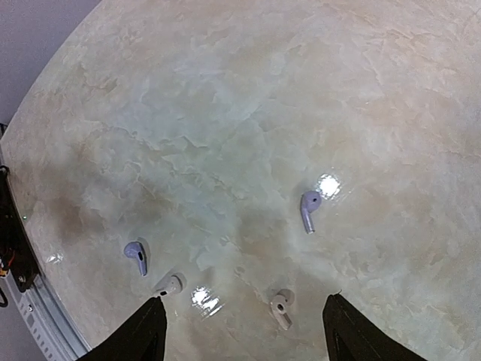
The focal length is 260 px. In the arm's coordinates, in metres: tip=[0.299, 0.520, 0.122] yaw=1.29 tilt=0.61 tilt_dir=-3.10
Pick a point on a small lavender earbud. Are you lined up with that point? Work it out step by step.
Small lavender earbud: at (311, 198)
Going straight down, the gripper lands at: (273, 263)
Gap right in the image ~ 0.031 m
Gap up in the image ~ 0.050 m
Image right, in the arm's axes = (cos(yaw), sin(yaw)) = (cos(1.29), sin(1.29)) = (0.277, 0.961)
Image up, in the arm's axes = (-sin(yaw), cos(yaw)) = (-0.961, 0.277)
Move = gap right * image right + gap up * image up = 0.031 * (0.277, 0.961) + 0.050 * (-0.961, 0.277) = (-0.039, 0.044) m
New position = tip + move = (0.299, 0.520) + (-0.039, 0.044) = (0.260, 0.564) m
Length of the move = sqrt((-0.039)**2 + 0.044**2) = 0.059 m
Lined up (within 0.02 m)? 0.059 >= 0.02, so no
